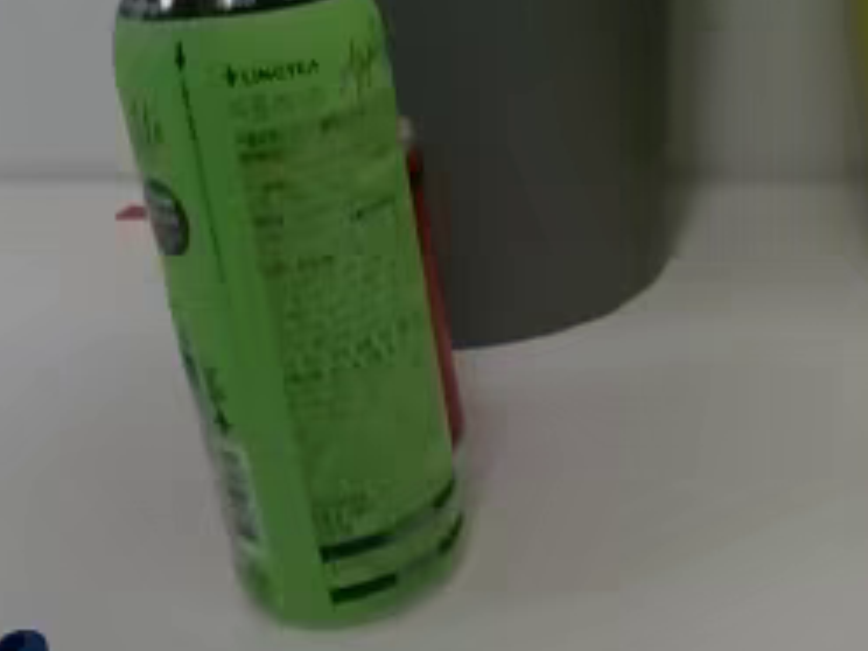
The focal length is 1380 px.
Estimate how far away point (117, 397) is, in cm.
49.6
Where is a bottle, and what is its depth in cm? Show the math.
Location: (257, 96)
Endpoints: (157, 227), (408, 182)
Size in pixels = sqrt((408 - 157)**2 + (227 - 182)**2) = 255 px
Real size ~ 6.0 cm
Distance = focal length * real size / size in pixels = 1380 * 6.0 / 255 = 32.5 cm
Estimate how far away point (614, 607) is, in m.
0.36
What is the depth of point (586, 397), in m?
0.46
